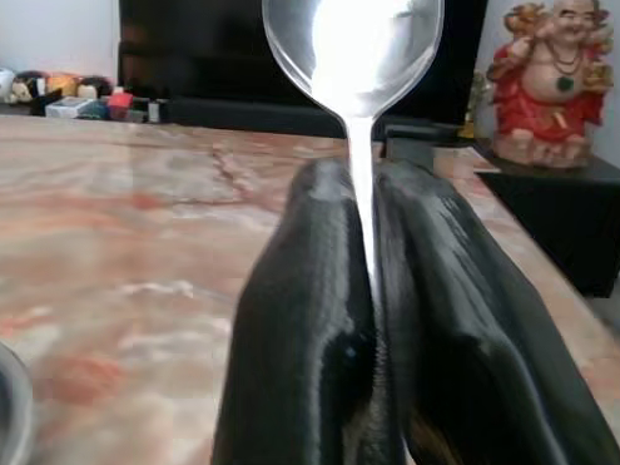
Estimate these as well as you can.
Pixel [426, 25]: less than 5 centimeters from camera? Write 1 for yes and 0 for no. 0
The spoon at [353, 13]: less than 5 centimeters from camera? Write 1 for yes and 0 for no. 0
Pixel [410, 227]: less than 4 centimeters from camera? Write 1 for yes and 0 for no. 0
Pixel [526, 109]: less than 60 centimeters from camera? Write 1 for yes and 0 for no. 0
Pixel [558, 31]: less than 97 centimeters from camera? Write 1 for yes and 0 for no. 0
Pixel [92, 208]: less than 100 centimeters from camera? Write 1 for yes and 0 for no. 1
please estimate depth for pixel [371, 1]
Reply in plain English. I'd estimate 11.2 centimeters.
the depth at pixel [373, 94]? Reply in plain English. The depth is 11.4 centimeters.
